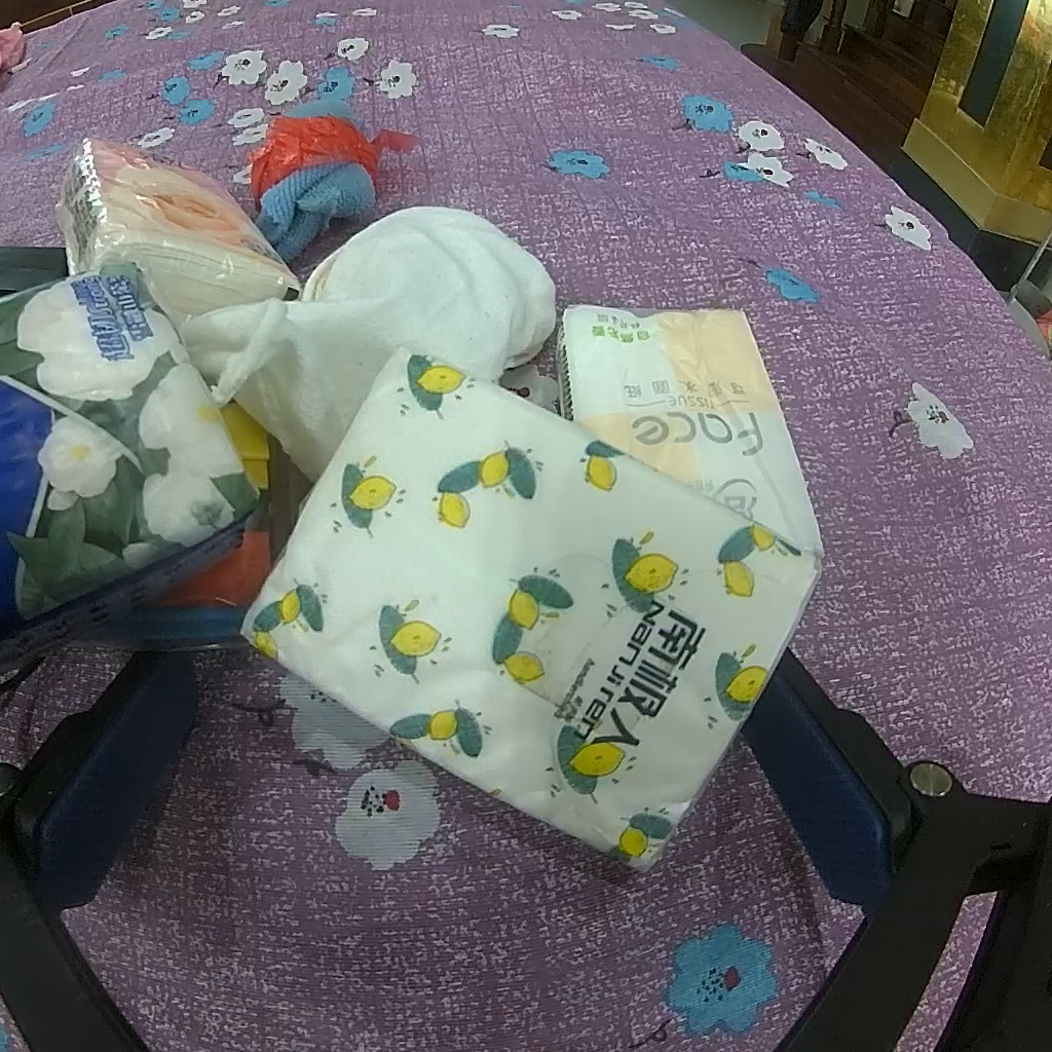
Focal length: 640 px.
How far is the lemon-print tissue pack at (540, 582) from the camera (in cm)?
9.0
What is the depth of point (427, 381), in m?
0.095
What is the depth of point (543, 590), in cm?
8.3
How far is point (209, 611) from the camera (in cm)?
9.5
